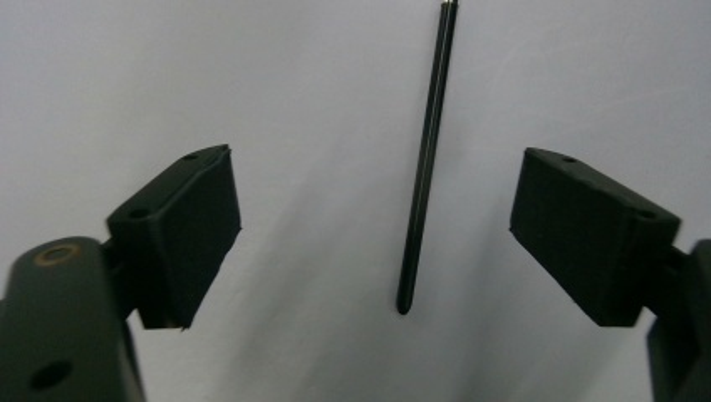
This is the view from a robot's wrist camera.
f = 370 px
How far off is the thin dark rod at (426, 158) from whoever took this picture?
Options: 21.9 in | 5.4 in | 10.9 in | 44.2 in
5.4 in
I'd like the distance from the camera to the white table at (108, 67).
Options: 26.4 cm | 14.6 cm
14.6 cm
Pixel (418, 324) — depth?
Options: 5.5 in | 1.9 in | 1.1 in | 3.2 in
5.5 in
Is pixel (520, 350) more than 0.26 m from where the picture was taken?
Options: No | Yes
No
